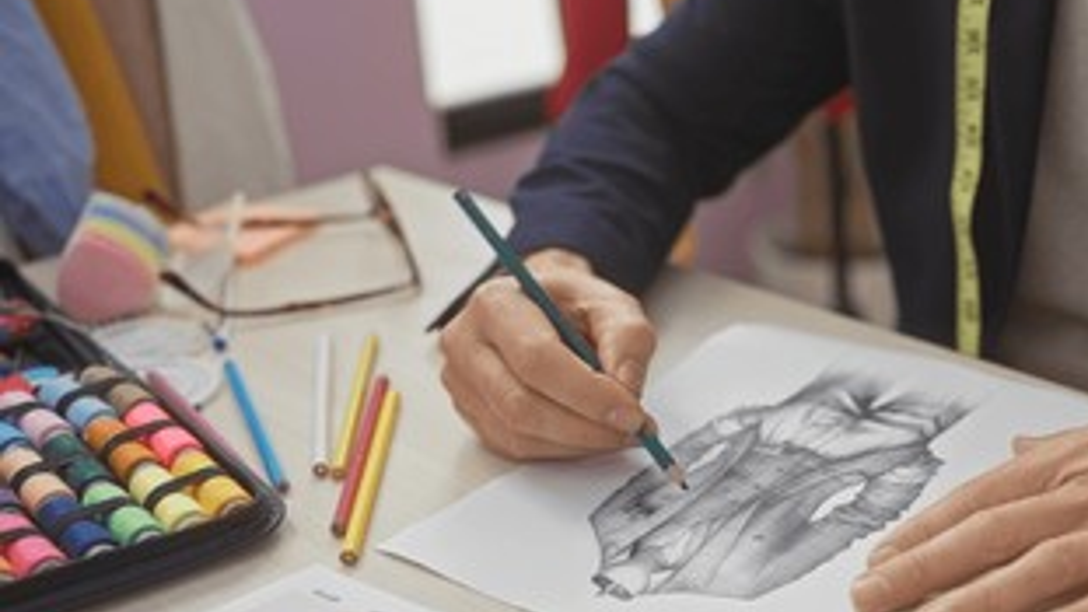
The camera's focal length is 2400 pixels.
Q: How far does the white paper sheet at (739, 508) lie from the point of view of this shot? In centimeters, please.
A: About 97.7 centimeters
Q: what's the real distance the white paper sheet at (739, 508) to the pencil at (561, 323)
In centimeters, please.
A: About 12.7 centimeters
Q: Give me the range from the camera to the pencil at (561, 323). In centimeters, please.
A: About 103.8 centimeters
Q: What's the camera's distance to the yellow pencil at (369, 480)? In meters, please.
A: About 1.009 meters
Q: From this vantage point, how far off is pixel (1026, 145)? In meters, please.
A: About 1.180 meters
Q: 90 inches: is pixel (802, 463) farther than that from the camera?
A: Nope
